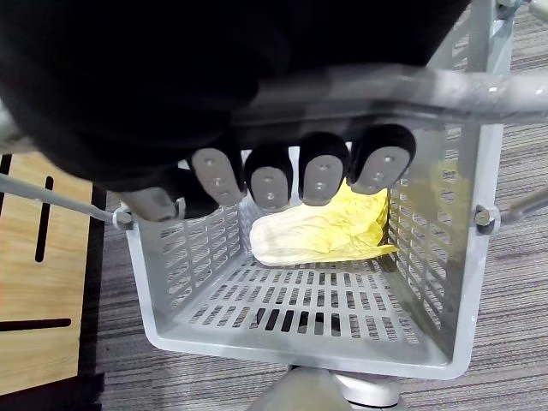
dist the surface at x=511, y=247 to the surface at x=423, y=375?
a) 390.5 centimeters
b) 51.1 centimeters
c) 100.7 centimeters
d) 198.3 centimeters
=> b
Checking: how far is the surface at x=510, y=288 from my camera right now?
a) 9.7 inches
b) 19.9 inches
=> b
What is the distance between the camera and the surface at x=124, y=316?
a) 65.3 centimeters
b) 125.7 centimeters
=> a
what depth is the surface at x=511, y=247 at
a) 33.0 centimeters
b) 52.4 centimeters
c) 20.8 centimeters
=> b
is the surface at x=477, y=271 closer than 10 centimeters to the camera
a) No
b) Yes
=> a
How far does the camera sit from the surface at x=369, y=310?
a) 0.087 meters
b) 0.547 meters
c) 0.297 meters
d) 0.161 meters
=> c
